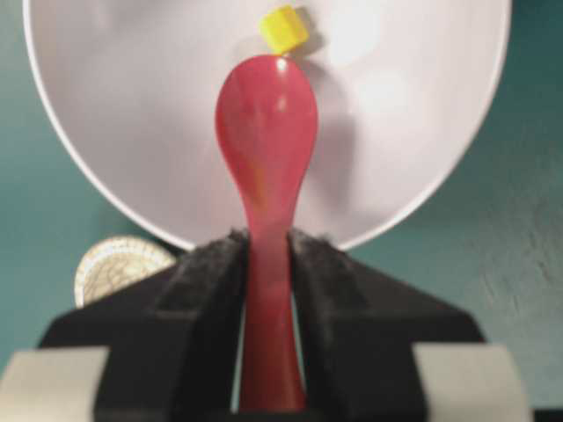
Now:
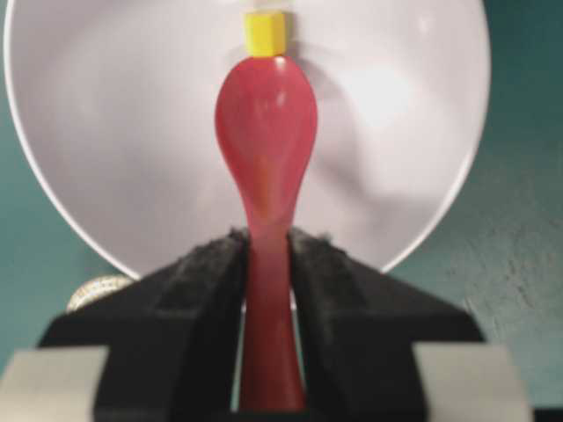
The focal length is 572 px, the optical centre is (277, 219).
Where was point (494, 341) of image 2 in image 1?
[512, 320]
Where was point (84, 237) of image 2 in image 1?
[92, 176]
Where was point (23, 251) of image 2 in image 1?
[40, 207]
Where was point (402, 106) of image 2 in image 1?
[419, 60]
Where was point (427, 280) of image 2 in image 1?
[443, 252]
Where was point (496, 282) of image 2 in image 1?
[515, 257]
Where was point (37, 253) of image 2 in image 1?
[53, 210]
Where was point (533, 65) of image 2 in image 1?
[560, 26]
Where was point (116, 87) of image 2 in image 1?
[133, 33]
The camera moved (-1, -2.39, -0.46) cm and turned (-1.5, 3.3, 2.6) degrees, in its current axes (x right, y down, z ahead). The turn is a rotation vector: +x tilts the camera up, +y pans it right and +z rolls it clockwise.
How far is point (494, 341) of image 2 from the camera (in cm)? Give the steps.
Match in image 1: (512, 320)
Lens distortion: small
With the camera's turn undone = (512, 320) rotated by (1.5, -3.3, -2.6) degrees = (477, 293)
Parallax in y = 293 - 341 = -48 px
Pixels from centre = 293 - 219 = 74 px
Depth = (focal length × move down - pixels from centre × move ahead) / parallax = (572 × (-2.39) - 74 × (-0.46)) / (-48) = (-1367.08 - (-34.04)) / (-48) = -1333.04 / (-48) = 27.8 cm
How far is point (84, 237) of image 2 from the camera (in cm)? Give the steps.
Match in image 1: (92, 176)
Lens distortion: small
With the camera's turn undone = (92, 176) rotated by (1.5, -3.3, -2.6) degrees = (52, 169)
Parallax in y = 169 - 237 = -68 px
Pixels from centre = 169 - 219 = -50 px
Depth = (focal length × move down - pixels from centre × move ahead) / parallax = (572 × (-2.39) - (-50) × (-0.46)) / (-68) = (-1367.08 - 23) / (-68) = -1390.08 / (-68) = 20.4 cm
